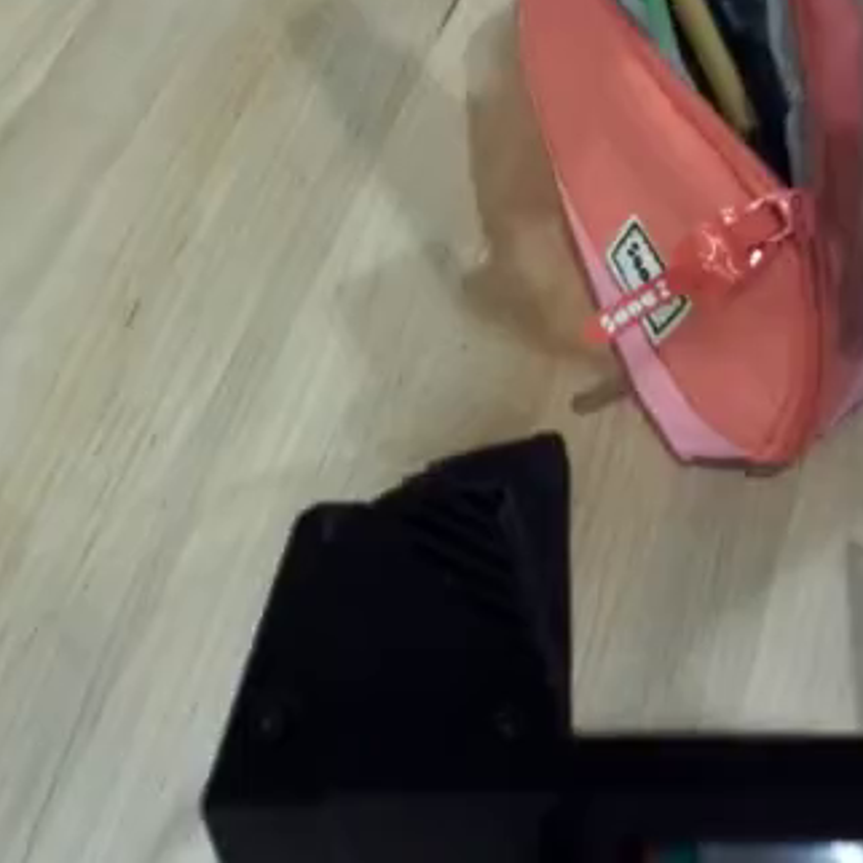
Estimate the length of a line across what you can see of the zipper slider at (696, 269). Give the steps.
Physical span ≈ 1.9 cm
Edges: (676, 245), (719, 296)
Span in the image = √((719 − 676)² + (296 − 245)²) = 67 px
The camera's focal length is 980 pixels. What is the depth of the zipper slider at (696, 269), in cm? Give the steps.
Depth = focal length × physical span ÷ span in the image = 980 × 1.9 ÷ 67 = 27.8 cm
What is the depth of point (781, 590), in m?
0.310
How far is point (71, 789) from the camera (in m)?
0.284
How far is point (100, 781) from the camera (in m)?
0.285
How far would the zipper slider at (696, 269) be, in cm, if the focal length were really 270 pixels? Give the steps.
Depth = focal length × physical span ÷ span in the image = 270 × 1.9 ÷ 67 = 7.7 cm
